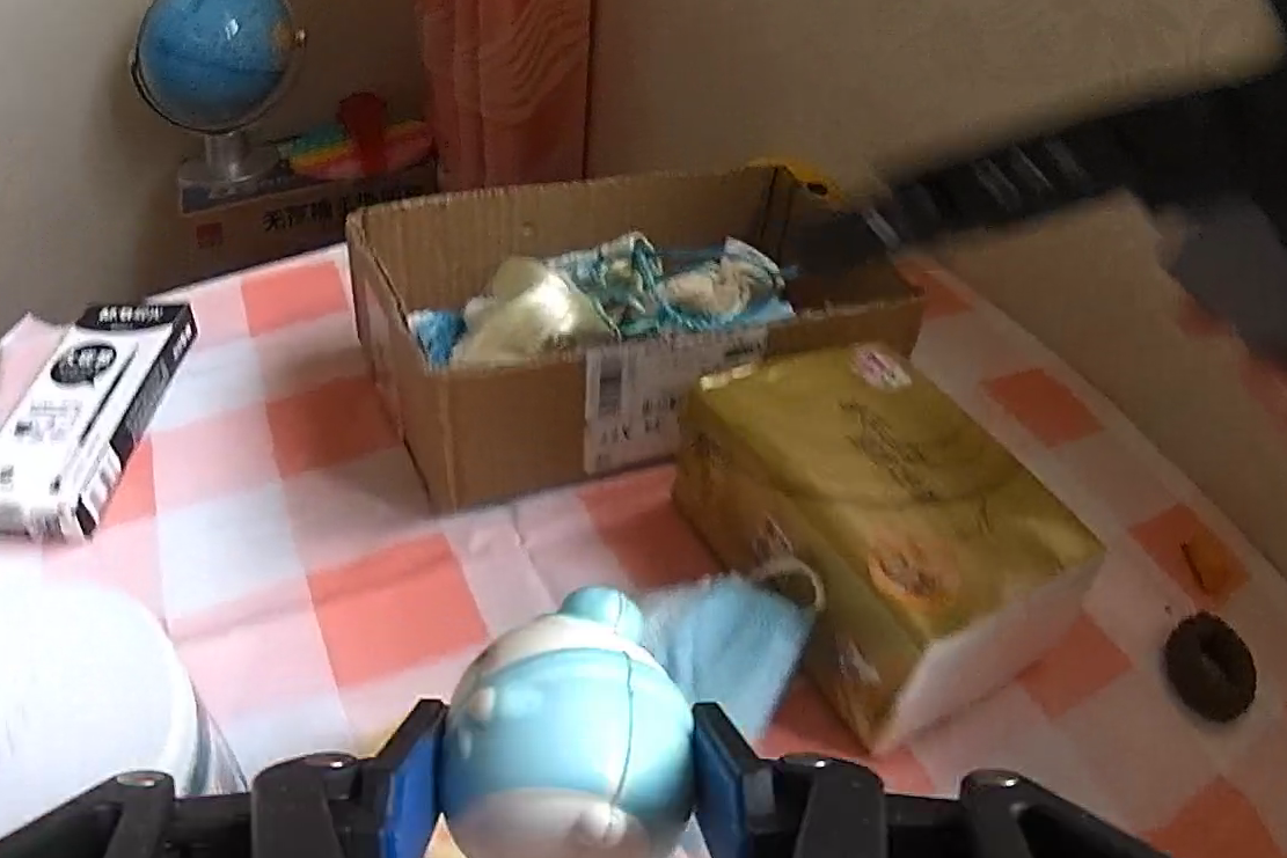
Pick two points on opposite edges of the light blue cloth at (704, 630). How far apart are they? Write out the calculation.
Physical size ≈ 5.4 cm
Endpoints: (640, 596), (792, 678)
Size in pixels = √((792 - 640)² + (678 - 596)²) = 173 px
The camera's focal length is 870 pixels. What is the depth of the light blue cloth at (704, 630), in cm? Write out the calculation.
Distance = focal length · physical size / size in pixels = 870 · 5.4 / 173 = 27.2 cm
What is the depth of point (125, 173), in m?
1.052
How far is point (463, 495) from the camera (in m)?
0.326
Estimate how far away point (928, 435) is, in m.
0.283
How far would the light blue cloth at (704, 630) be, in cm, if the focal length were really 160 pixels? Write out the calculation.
Distance = focal length · physical size / size in pixels = 160 · 5.4 / 173 = 5.0 cm
